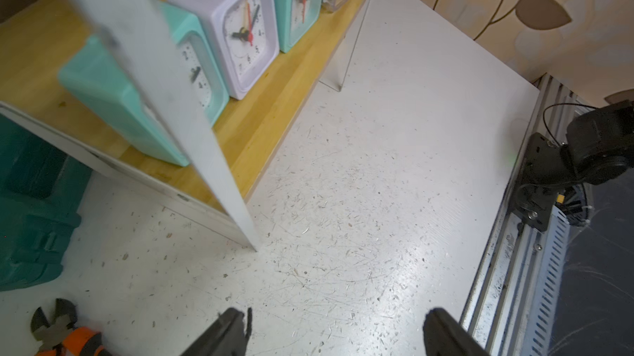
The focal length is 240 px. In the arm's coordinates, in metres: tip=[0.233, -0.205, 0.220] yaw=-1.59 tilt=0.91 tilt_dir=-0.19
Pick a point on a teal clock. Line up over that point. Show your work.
Teal clock: at (92, 77)
Going straight down, the gripper lands at: (299, 306)
Error right in the picture ≈ -0.108 m
Error up in the picture ≈ 0.089 m
Picture right, in the arm's axes = (cos(yaw), sin(yaw)) = (cos(-1.59), sin(-1.59)) = (-0.019, -1.000)
Picture up, in the arm's axes = (-sin(yaw), cos(yaw)) = (1.000, -0.019)
Move = error right × picture right + error up × picture up = -0.108 × (-0.019, -1.000) + 0.089 × (1.000, -0.019) = (0.091, 0.106) m
New position = tip + move = (0.233, -0.205) + (0.091, 0.106) = (0.324, -0.099) m
Distance to move = √(0.091² + 0.106²) = 0.140 m
Lined up to begin with (within 0.02 m)? 0.140 ≥ 0.02, so no
